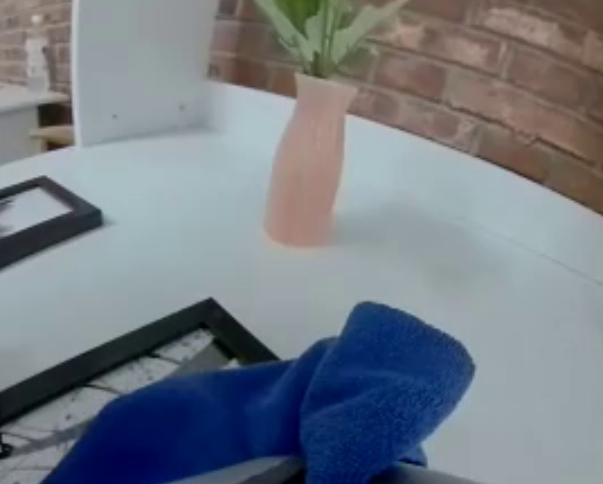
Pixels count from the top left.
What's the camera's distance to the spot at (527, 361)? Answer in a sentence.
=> It's roughly 20.7 centimetres from the lens.
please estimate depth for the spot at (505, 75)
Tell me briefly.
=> Approximately 41.3 centimetres.
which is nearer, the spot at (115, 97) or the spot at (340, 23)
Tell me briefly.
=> The spot at (340, 23), by the look of it.
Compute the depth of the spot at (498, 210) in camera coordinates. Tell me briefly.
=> Maybe 40.9 centimetres.
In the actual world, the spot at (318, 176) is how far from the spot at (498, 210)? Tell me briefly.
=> Just about 28.8 centimetres.
